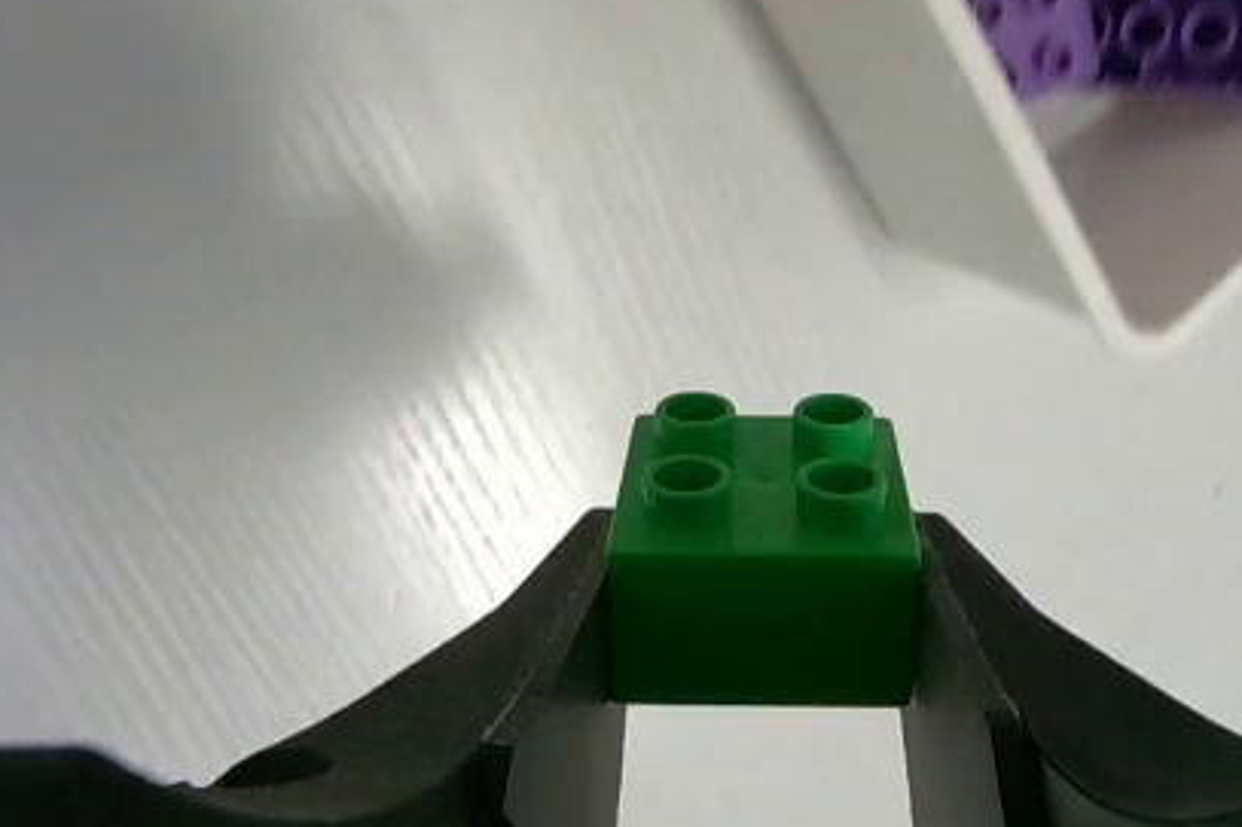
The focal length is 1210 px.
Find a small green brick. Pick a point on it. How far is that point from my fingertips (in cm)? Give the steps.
Where the fingertips would meet: at (762, 534), depth ≈ 14.9 cm
Small green brick: at (767, 541), depth ≈ 12.1 cm
Forward = object depth − fingertip depth = 12.1 − 14.9 = -2.8 cm
Right of the fingertips ≈ 0.1 cm
Down from the fingertips ≈ -0.3 cm
Straight-line distance = √(forward² + right² + down²) = √((-2.8)² + 0.1² + (-0.3)²) = 2.8 cm
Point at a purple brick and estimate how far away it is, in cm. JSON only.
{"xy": [1029, 1], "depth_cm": 27.5}
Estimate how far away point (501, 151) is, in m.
0.28
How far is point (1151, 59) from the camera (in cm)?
30.9
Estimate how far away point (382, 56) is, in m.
0.26
